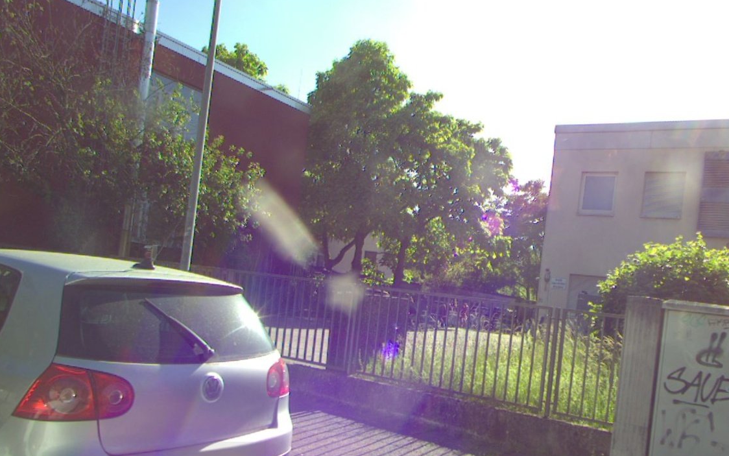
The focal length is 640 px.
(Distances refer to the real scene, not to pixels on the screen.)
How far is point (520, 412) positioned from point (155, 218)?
15.4m

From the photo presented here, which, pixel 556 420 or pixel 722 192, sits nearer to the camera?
pixel 556 420

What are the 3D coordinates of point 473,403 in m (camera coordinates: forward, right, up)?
(6.56, 1.16, -1.78)

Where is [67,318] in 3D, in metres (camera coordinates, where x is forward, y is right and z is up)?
(3.00, -1.34, -0.40)

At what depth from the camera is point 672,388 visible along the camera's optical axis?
476 cm

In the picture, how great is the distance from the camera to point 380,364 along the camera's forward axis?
7804 mm

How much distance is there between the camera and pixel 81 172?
17331 millimetres

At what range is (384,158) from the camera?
28.4m

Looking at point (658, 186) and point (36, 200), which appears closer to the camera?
point (36, 200)

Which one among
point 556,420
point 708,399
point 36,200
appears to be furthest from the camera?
point 36,200

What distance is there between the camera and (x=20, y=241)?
19559mm

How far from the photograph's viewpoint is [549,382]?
669 cm

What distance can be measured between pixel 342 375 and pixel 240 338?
419 centimetres

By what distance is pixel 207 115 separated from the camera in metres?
9.51

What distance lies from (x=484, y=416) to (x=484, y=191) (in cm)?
2621

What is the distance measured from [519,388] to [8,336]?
480 cm

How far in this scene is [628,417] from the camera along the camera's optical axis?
491 cm

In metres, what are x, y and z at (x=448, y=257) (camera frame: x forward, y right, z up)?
(38.64, 5.17, -1.74)

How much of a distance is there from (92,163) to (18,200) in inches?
76.8

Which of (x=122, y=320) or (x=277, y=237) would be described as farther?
(x=277, y=237)

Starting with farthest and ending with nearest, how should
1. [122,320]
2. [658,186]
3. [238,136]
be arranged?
[238,136] → [658,186] → [122,320]

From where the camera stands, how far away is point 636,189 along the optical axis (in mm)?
21829

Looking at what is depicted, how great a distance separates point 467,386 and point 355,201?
21489 millimetres
